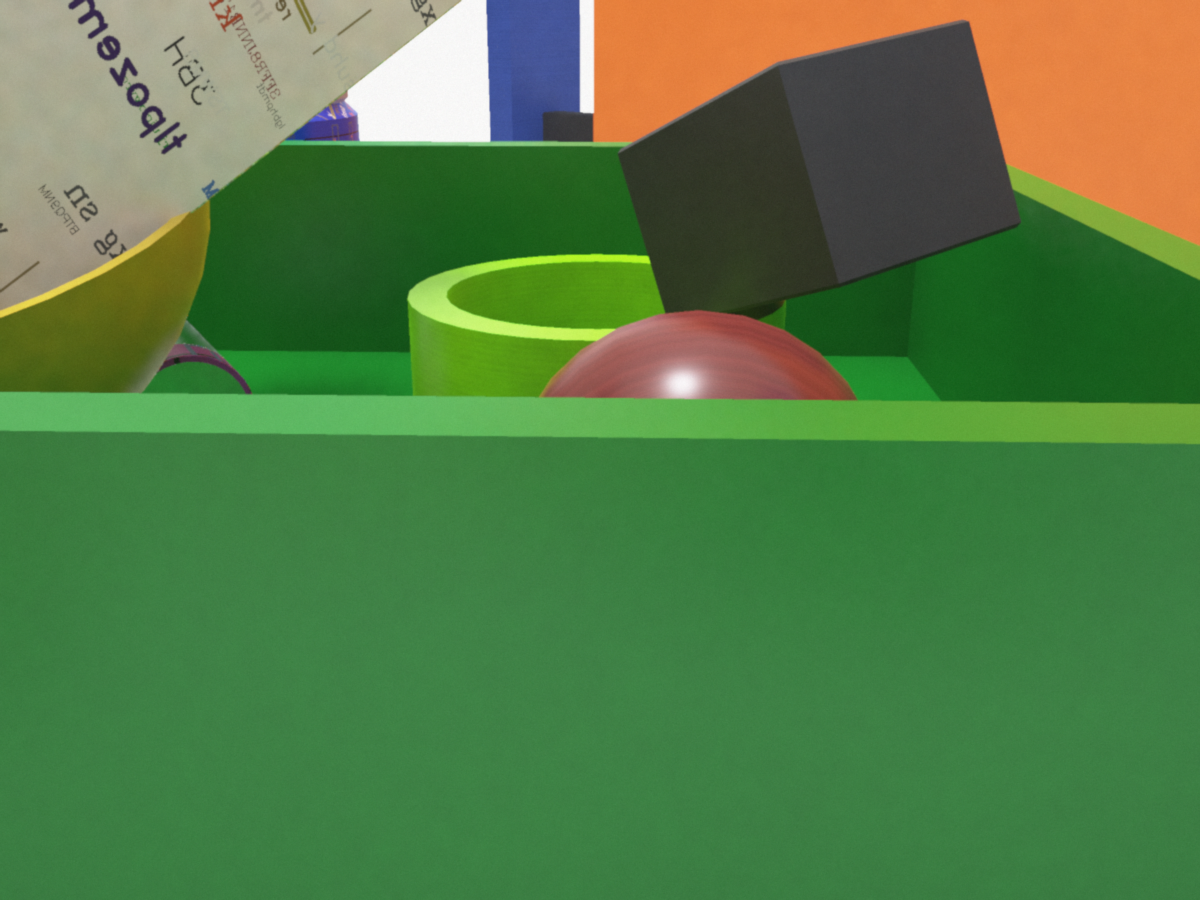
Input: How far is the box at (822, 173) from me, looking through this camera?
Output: It's roughly 22.1cm from the lens.
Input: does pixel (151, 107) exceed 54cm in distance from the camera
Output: no
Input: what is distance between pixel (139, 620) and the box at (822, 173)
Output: About 14.5cm, straight-line.
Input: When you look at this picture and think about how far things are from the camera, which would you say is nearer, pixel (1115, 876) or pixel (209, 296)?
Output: Pixel (1115, 876) is closer to the camera.
